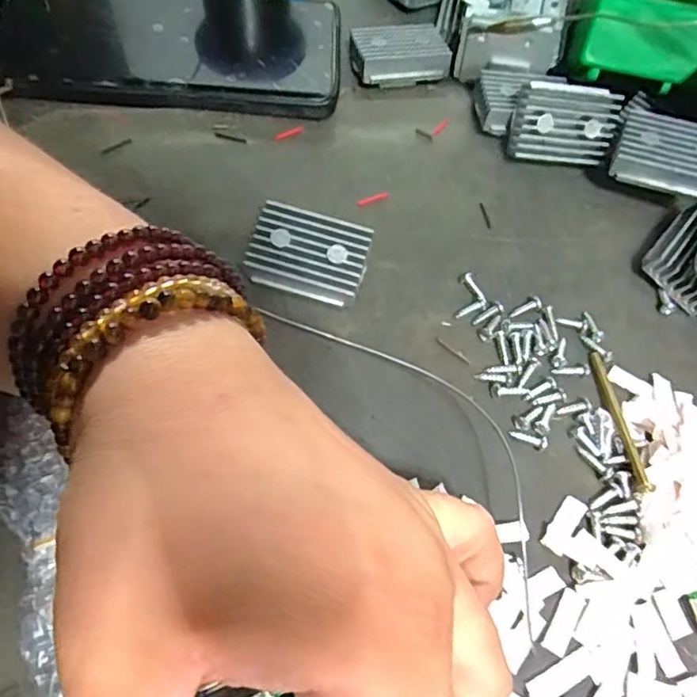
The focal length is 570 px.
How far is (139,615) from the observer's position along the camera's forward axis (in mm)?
96

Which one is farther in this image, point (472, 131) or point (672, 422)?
point (472, 131)

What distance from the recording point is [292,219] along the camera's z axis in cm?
22.1

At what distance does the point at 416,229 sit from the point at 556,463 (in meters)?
0.114

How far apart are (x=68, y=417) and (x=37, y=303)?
2.5cm

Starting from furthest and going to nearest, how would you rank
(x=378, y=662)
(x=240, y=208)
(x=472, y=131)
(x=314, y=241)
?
(x=472, y=131) → (x=240, y=208) → (x=314, y=241) → (x=378, y=662)

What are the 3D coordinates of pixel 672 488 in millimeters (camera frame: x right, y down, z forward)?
(114, 49, 200)

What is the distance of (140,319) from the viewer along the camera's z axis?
11.8 centimetres

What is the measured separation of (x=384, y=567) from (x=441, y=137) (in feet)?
0.747

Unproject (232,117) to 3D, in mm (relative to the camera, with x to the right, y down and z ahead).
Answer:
(-54, -108, 264)

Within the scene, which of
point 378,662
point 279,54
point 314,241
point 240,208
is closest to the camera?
point 378,662

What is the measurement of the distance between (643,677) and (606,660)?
0.013m

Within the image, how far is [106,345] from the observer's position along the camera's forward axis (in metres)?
0.115

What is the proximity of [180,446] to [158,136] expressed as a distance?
0.636ft

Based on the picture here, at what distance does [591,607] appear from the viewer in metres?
0.185

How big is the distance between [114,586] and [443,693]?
59mm

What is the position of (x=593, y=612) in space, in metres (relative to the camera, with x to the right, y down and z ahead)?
(0.080, 0.086, 0.184)

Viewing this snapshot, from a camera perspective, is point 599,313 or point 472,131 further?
point 472,131

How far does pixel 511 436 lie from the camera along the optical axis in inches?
8.24

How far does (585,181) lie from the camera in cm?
27.3

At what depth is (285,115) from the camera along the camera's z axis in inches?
10.49

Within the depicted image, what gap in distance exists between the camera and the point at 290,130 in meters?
0.267
